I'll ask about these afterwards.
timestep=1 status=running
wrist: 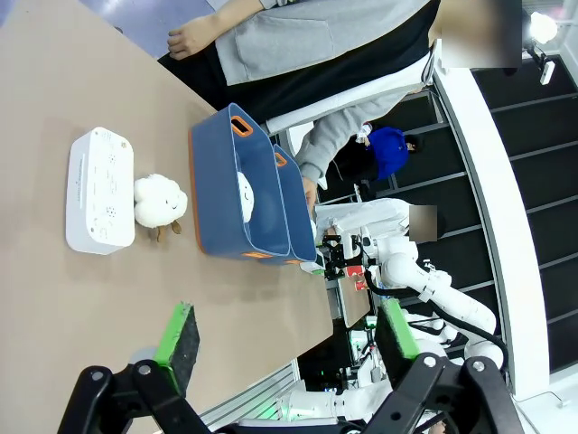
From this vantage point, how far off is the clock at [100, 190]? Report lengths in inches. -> 12.0 inches
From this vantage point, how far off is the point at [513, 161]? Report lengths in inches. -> 156.1 inches
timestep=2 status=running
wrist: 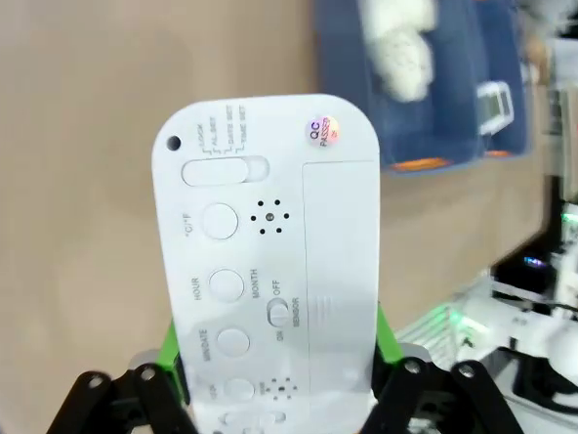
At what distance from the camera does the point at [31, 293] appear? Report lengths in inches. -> 9.5 inches
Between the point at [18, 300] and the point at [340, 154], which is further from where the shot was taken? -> the point at [18, 300]
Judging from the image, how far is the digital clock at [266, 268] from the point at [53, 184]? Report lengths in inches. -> 9.3 inches
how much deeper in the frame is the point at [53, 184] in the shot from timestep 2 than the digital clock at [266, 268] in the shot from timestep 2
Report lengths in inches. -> 5.6 inches
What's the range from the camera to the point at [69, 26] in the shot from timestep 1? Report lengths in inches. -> 12.7 inches
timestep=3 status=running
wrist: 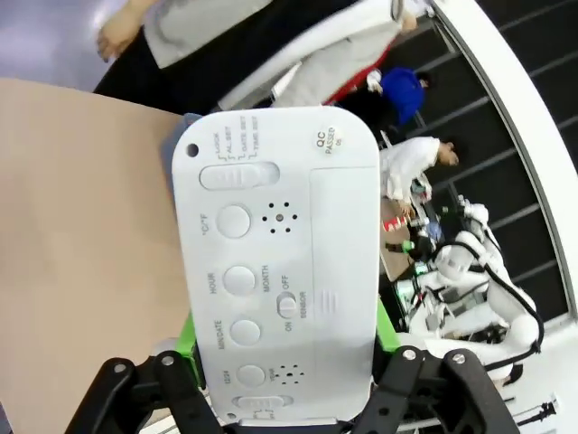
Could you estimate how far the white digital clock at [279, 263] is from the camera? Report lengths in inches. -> 4.1 inches
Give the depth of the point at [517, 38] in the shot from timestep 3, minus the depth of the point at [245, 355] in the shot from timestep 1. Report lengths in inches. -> 108.0 inches
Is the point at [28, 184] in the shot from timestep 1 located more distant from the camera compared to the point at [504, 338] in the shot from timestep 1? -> nope
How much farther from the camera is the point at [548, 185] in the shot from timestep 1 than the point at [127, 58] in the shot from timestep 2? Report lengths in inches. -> 134.2 inches
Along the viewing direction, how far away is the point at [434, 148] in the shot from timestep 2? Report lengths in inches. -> 17.8 inches
